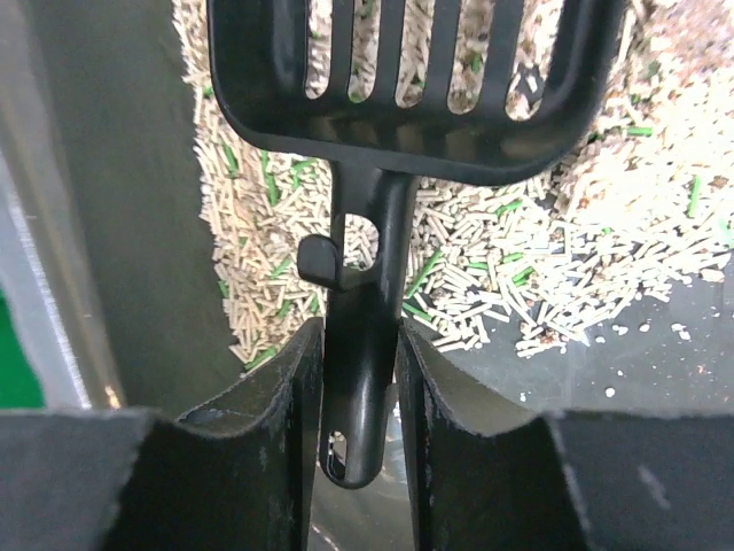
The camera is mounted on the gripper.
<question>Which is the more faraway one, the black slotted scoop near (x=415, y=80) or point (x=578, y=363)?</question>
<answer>I think point (x=578, y=363).</answer>
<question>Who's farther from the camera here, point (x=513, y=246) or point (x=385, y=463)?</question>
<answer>Point (x=385, y=463) is further.</answer>
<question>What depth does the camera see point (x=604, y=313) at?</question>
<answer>The depth is 0.150 m.</answer>
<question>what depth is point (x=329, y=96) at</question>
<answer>Approximately 0.137 m.</answer>
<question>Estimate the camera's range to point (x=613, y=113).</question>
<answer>Roughly 0.132 m.</answer>
